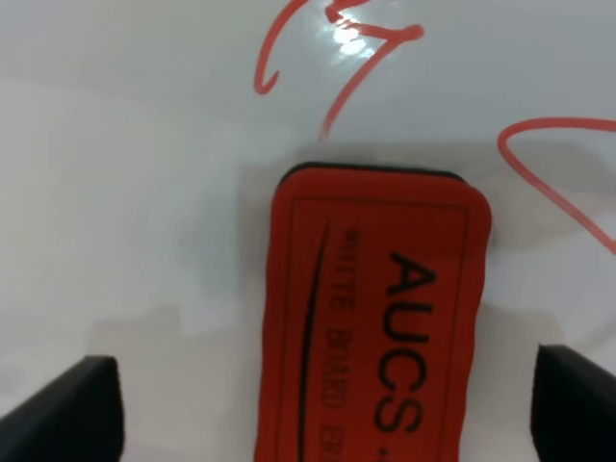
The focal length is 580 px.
(1) Compute the depth of the eraser at pixel 380,328 in camera coordinates. [mm] No need to be exact.
Solution: 161
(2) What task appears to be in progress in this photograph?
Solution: The gripper appears to be positioned to grasp an eraser, possibly in order to wipe red marks from a white surface.
(3) What is the direct line distance between the eraser at pixel 380,328 and point 109,438, in mm? No need to be exact.
Solution: 77
(4) need distance point 526,192 to point 163,405
[mm] No need to be exact.
Solution: 132
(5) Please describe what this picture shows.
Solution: The picture shows a red whiteboard eraser with dark lettering on a glossy white surface bearing red marker strokes, with two dark, blurred gripper fingers at the lower edges.
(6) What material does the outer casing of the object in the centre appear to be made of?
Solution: The outer casing appears to be made of plastic.
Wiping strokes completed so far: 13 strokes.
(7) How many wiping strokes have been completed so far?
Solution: 13 strokes.
